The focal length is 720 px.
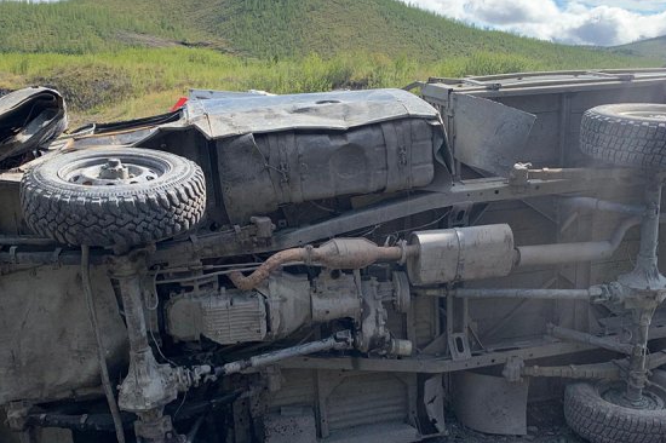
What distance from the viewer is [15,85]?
34.8 metres

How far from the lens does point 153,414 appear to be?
4553mm

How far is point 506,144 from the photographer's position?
212 inches

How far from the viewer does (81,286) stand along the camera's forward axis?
4.58 metres

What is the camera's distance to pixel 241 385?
203 inches

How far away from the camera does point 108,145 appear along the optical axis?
4.97 m

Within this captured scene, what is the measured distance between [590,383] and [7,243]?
441 centimetres

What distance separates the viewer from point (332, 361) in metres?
5.14

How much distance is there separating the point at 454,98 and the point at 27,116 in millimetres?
3042

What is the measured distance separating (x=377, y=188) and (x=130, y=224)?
1801 millimetres

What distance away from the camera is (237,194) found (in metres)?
4.73

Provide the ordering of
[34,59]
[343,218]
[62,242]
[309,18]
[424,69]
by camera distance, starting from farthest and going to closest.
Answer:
[309,18] → [34,59] → [424,69] → [343,218] → [62,242]

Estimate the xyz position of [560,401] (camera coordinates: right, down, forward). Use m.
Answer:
(1.94, 1.53, 6.04)

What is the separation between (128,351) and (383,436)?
200cm

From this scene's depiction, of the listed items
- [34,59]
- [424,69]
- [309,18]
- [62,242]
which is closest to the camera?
[62,242]

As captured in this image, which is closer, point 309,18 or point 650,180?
point 650,180

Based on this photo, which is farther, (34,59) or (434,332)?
(34,59)

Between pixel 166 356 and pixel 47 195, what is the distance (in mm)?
1525

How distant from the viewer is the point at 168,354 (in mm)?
4887

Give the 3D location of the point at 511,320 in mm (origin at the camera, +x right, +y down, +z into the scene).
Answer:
(1452, 802, 5783)

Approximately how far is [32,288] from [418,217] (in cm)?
268

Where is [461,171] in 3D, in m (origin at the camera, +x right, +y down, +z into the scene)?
(1.02, -0.40, 5.66)

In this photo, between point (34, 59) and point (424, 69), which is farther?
point (34, 59)
